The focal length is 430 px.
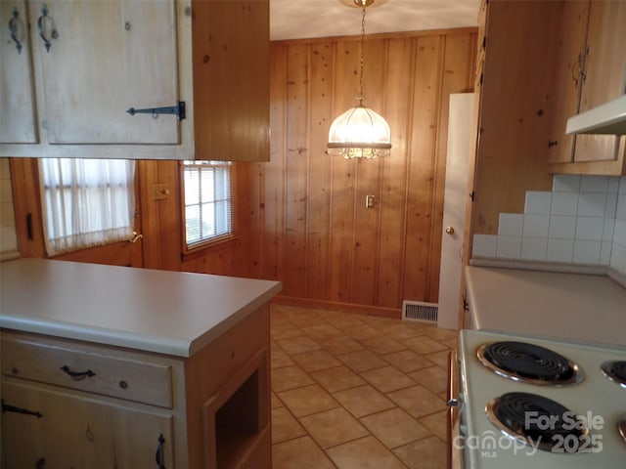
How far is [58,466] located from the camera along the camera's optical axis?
1521 millimetres

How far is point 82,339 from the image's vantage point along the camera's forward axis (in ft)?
4.44

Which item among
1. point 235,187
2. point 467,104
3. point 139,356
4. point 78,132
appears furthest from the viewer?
point 235,187

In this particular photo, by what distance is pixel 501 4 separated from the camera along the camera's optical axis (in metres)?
2.22

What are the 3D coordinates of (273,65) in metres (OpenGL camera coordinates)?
(-0.39, 1.67, -4.25)

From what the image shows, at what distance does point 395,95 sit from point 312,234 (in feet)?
5.14

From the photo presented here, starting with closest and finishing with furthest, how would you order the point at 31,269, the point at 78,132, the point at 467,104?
the point at 78,132 → the point at 31,269 → the point at 467,104

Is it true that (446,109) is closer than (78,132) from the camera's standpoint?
No

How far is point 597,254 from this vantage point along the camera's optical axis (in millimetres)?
2262

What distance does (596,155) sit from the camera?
1.53 meters

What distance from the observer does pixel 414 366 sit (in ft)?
10.6

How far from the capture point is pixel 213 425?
55.6 inches

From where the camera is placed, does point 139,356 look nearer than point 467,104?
Yes

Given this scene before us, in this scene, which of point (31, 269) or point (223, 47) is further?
point (31, 269)

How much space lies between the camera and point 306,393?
9.36 feet

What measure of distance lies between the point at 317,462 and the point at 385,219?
2.43m

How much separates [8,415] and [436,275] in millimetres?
3386

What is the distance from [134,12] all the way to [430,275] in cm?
335

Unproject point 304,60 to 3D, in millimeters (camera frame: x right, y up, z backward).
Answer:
(-81, 1691, -4156)

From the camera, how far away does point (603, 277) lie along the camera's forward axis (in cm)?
223

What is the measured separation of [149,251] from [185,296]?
1690mm

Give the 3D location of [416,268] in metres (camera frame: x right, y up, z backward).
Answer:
(0.99, -0.32, -4.11)

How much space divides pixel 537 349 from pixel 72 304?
62.1 inches
